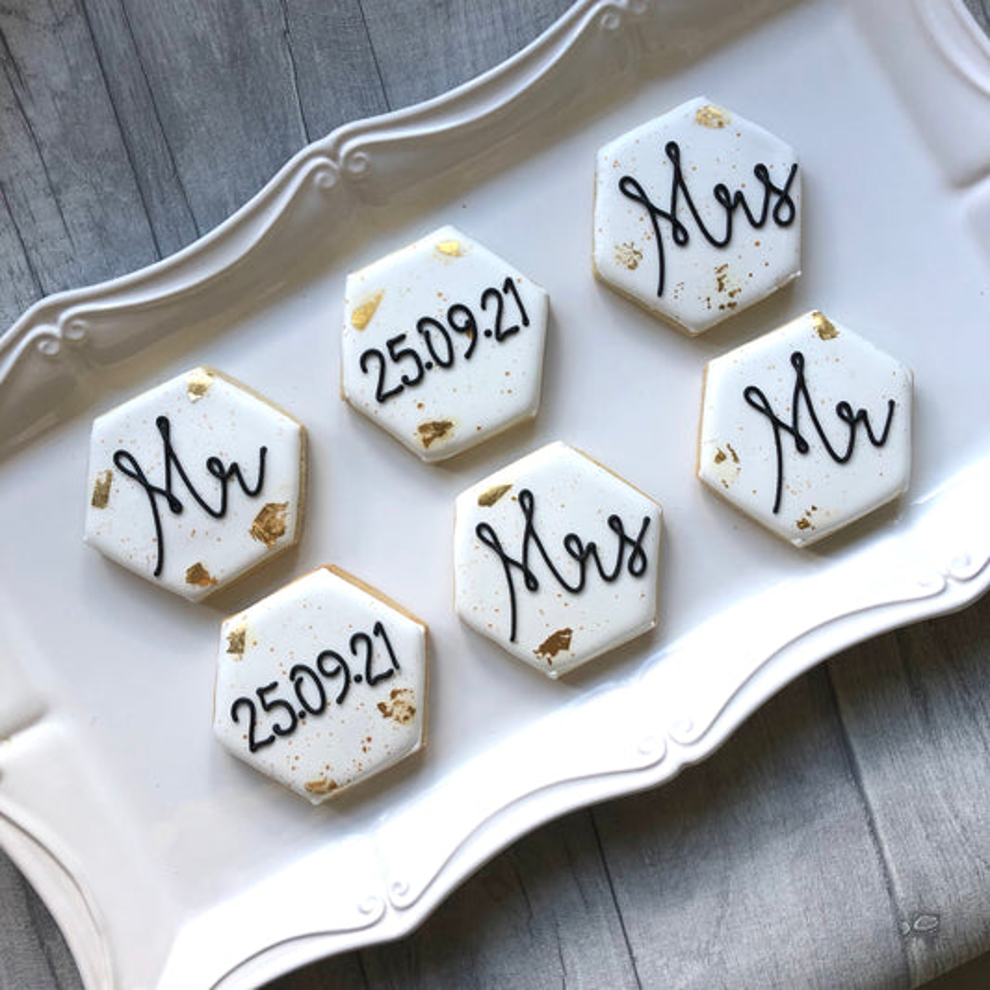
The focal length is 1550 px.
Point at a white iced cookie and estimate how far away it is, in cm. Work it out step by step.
Location: (697, 214)
Opposite edges: (673, 322), (721, 108)
Size in pixels = sqrt((721 - 673)^2 + (322 - 108)^2) = 219 px
Real size ≈ 6.4 cm
Distance = focal length * real size / size in pixels = 1550 * 6.4 / 219 = 45.3 cm
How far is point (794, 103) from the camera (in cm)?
46.1
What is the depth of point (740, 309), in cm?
45.5
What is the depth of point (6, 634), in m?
0.458
